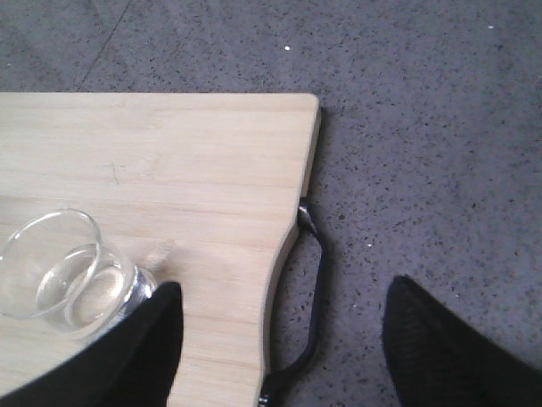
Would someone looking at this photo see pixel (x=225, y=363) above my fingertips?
No.

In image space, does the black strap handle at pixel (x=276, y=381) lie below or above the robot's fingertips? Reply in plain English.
The black strap handle at pixel (x=276, y=381) appears below the robot's fingertips in the image.

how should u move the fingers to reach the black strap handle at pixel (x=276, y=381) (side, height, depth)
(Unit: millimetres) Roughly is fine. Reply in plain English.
To touch the black strap handle at pixel (x=276, y=381), the robot must shift its gripper 5 millimetres to the left, 79 millimetres down and 57 millimetres forward.

